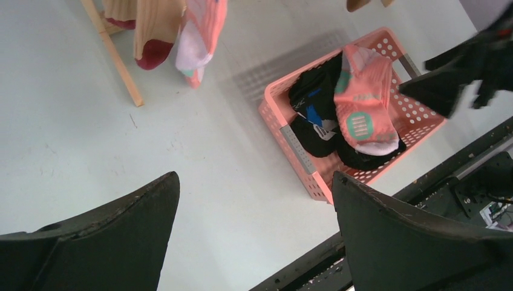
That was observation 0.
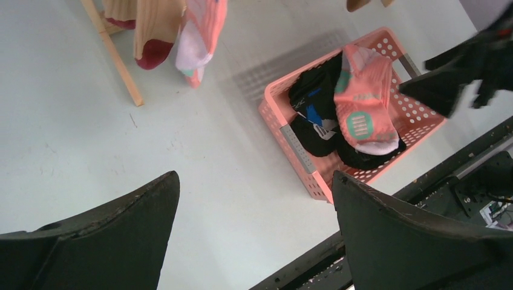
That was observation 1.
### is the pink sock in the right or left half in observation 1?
right

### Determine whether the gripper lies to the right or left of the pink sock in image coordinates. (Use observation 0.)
left

